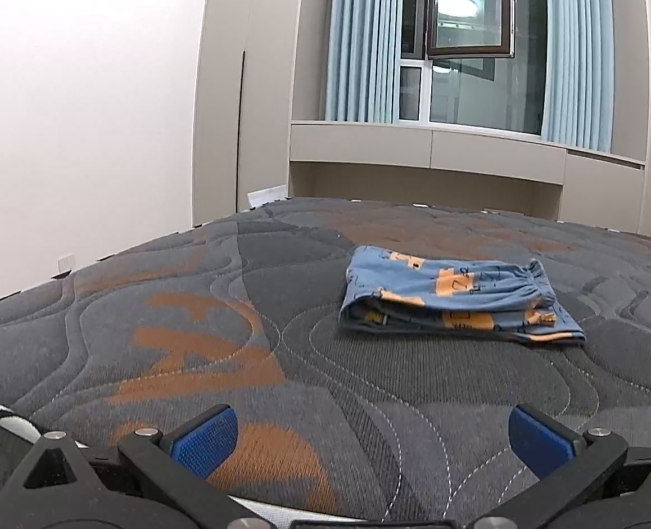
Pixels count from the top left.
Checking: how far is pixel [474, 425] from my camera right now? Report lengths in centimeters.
22 centimeters
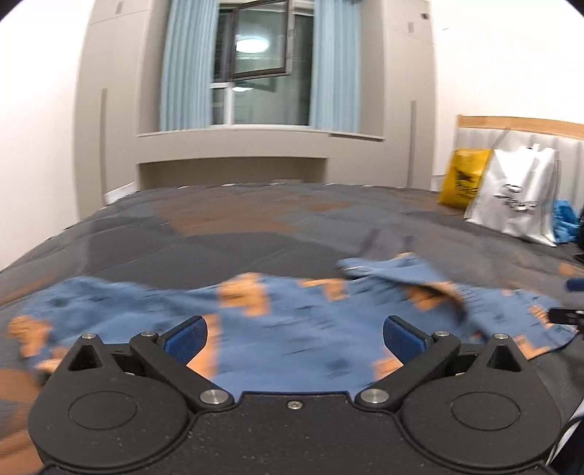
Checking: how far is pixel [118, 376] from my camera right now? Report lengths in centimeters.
6 centimeters
